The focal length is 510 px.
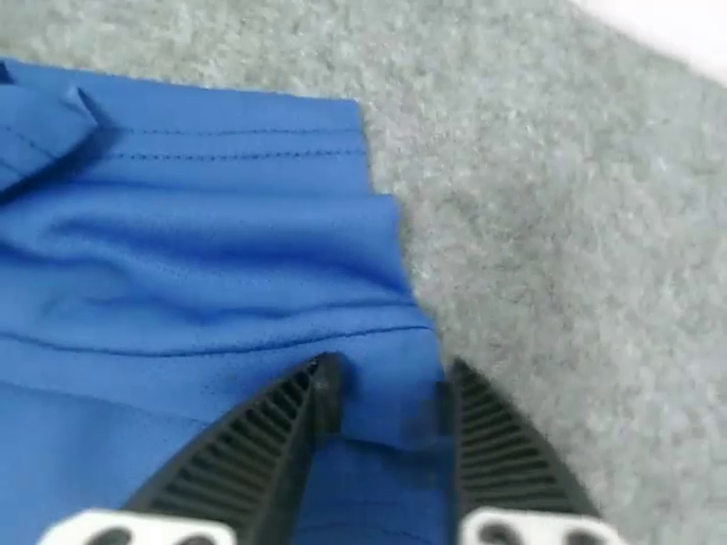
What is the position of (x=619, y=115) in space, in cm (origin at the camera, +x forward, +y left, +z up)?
(16.9, -8.1, 5.2)

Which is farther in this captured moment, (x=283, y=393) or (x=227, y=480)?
(x=283, y=393)

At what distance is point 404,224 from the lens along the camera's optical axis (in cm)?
13.9

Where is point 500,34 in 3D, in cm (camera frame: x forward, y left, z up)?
(16.1, -3.9, 7.5)

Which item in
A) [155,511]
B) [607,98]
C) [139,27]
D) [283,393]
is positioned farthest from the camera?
[607,98]

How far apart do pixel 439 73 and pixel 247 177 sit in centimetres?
6.7

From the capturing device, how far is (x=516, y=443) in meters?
0.095

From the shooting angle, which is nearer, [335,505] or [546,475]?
[546,475]

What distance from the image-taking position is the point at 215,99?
0.128 meters

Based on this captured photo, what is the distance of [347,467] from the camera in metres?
0.119

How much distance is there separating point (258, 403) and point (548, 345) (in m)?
0.084

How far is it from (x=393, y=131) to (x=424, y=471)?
0.294 feet

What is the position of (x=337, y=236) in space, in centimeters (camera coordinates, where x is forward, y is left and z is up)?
(12.3, 0.9, 0.9)

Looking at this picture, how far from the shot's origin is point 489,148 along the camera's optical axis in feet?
0.498

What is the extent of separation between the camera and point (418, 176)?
0.143m

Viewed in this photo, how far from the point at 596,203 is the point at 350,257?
0.276 feet

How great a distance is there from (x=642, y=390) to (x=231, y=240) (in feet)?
0.407

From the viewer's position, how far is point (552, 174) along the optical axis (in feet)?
0.514

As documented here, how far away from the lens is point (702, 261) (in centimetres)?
16.8

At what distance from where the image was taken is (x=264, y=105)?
131mm

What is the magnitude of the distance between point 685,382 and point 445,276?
0.084m

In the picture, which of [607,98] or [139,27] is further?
[607,98]

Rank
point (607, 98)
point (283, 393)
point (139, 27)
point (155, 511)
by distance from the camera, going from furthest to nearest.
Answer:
point (607, 98) → point (139, 27) → point (283, 393) → point (155, 511)
